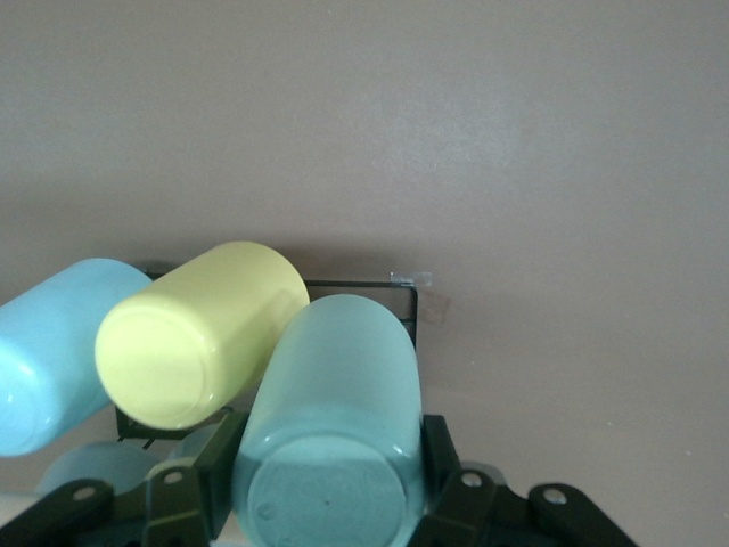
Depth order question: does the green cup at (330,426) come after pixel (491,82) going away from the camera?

no

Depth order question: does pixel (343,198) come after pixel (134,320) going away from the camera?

yes

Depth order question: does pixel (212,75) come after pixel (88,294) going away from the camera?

yes

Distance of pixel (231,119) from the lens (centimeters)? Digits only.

30.8

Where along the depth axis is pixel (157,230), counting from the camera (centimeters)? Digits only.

32.4

